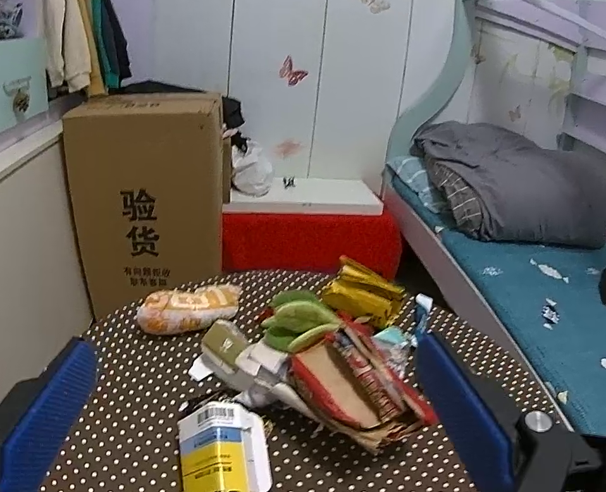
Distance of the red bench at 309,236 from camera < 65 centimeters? No.
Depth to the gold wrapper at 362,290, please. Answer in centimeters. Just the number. 46.5
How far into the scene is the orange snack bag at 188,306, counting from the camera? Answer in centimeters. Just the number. 40.8
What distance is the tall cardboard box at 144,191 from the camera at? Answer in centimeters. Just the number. 102.8
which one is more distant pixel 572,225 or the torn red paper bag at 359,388 pixel 572,225
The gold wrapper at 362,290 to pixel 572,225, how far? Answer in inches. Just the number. 53.9
